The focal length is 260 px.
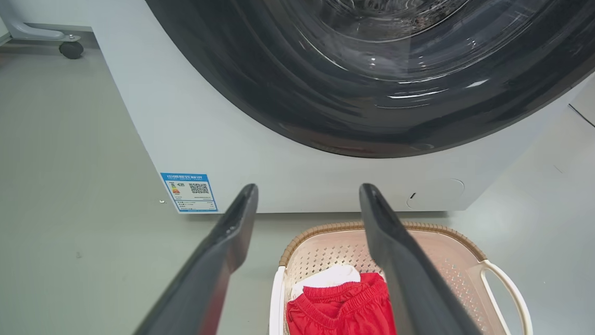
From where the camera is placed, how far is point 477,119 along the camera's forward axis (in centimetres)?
29.8

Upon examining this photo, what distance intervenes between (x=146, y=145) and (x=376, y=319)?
40.0cm

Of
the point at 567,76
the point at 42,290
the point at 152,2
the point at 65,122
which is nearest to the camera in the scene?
the point at 152,2

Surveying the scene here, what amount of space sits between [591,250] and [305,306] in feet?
2.68

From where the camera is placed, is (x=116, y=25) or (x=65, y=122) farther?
(x=65, y=122)

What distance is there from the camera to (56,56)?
2.974 feet

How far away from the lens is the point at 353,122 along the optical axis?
0.978 ft

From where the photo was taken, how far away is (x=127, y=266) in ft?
1.44

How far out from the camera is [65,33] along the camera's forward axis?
0.97 metres

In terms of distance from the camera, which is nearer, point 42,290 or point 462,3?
point 462,3

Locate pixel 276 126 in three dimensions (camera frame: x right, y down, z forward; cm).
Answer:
(-2.4, -4.7, 29.9)

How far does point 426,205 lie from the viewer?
1.541ft

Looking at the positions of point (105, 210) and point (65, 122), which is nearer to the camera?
point (105, 210)

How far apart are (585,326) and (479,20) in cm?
65.7

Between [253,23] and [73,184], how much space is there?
55.9 centimetres

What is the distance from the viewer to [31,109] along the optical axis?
0.69m

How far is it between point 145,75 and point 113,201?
364 mm

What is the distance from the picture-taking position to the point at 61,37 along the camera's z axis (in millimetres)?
962

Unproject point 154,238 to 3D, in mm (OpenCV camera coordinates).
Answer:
(-271, 135, 480)

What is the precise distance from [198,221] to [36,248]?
0.922ft

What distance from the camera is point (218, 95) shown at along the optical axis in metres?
0.30

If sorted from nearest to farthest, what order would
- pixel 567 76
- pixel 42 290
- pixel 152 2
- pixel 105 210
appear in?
pixel 152 2, pixel 567 76, pixel 42 290, pixel 105 210

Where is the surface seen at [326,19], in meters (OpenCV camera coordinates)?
(0.030, -0.152, 0.266)
